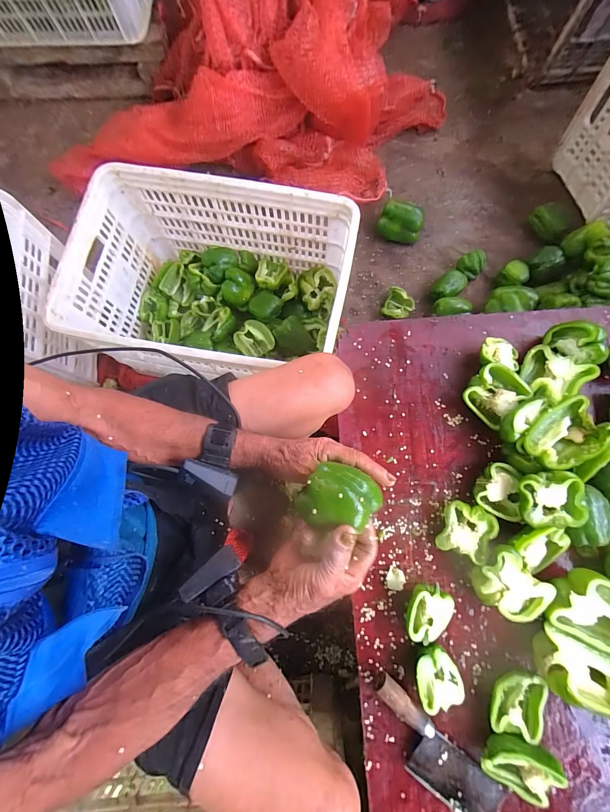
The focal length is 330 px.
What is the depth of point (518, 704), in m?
0.42
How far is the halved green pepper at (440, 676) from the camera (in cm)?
46.6
